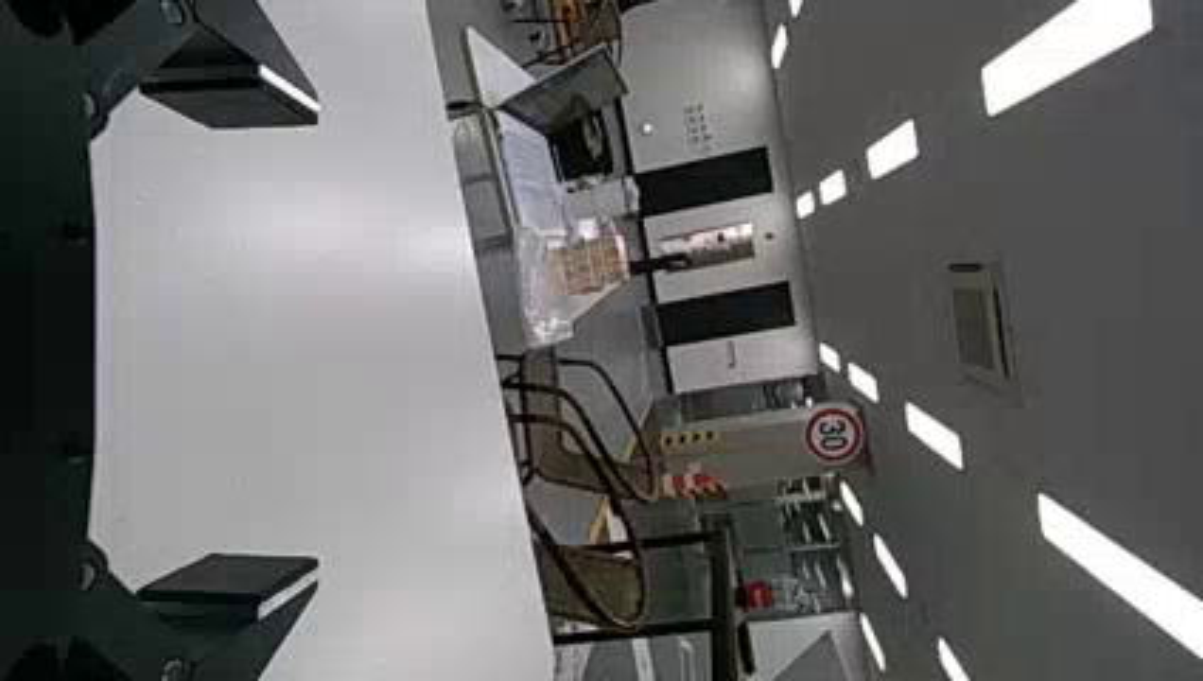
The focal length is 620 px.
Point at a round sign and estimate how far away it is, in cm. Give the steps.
Location: (832, 424)
Edges: (835, 404), (835, 463)
Apparent size = 463 − 404 = 59 px
Actual size ≈ 46.5 cm
Depth = focal length × actual size / apparent size = 620 × 46.5 / 59 = 488.6 cm
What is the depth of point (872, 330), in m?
6.69
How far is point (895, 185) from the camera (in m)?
5.19
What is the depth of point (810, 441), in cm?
479.0
